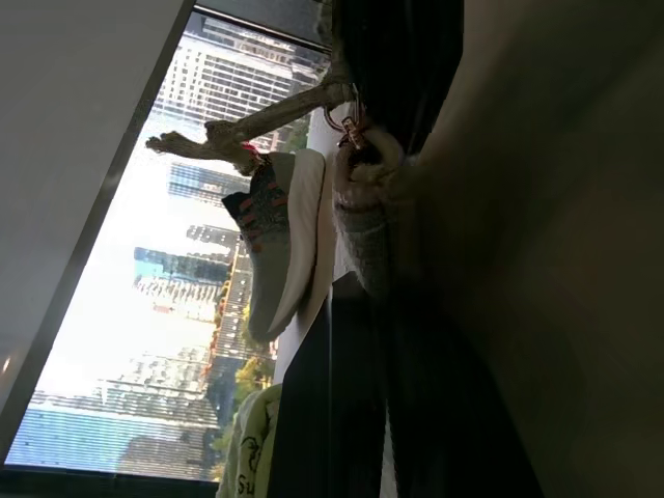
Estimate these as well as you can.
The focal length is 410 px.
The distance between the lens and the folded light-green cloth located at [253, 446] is 33.2cm.
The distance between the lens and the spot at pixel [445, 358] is 6.5cm.
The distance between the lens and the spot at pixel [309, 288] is 43.1cm.
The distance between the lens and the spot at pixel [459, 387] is 6.2cm.
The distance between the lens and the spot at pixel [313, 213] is 46.5cm.
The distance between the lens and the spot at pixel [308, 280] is 42.3cm.
